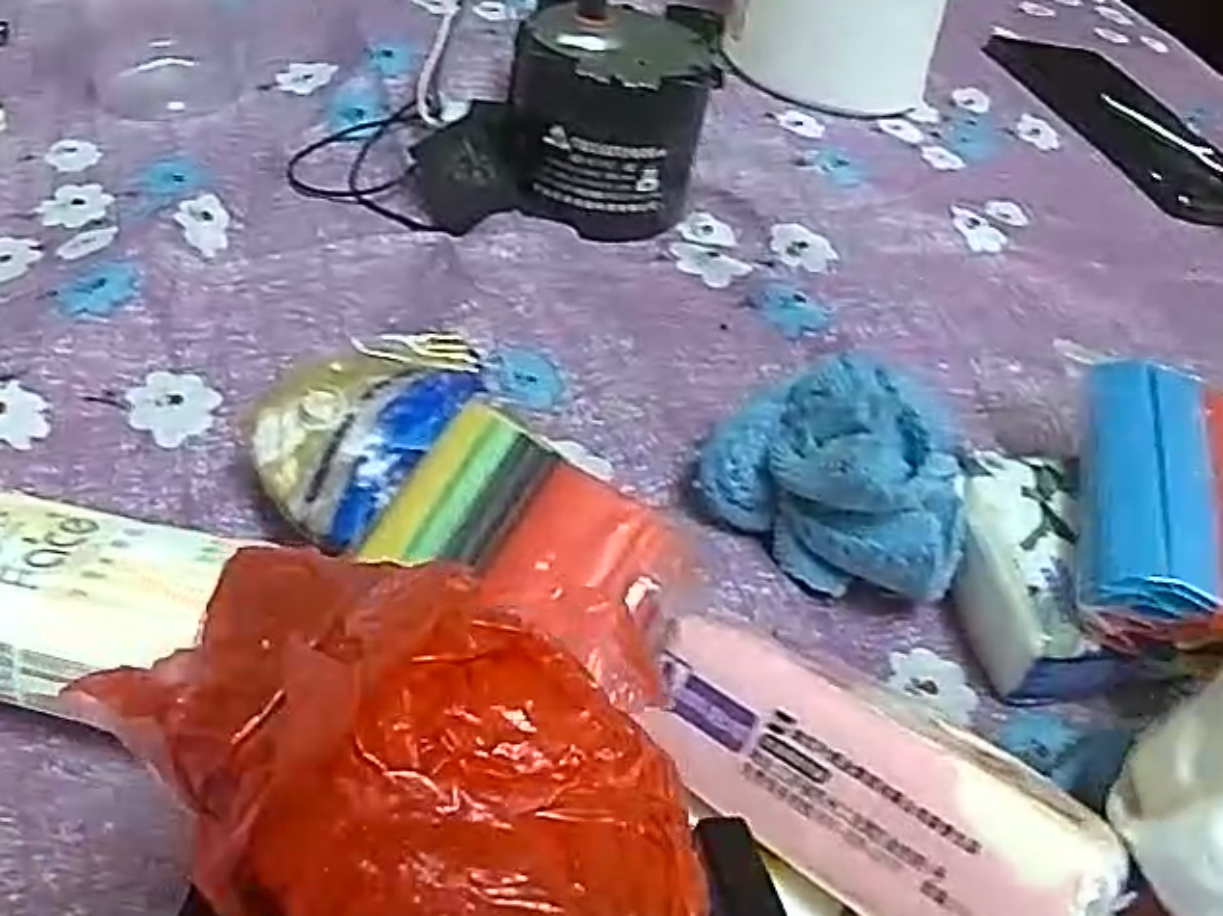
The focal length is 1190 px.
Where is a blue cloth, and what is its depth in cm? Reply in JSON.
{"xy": [847, 477], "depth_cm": 22.4}
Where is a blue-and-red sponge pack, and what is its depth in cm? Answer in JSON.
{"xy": [1195, 515], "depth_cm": 21.2}
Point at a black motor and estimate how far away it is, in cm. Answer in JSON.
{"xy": [606, 130], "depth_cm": 31.7}
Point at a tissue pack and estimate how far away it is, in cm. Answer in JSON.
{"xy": [47, 602], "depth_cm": 20.0}
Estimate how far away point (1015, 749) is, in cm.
22.0
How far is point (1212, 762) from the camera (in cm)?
15.9
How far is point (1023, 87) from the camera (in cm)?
48.3
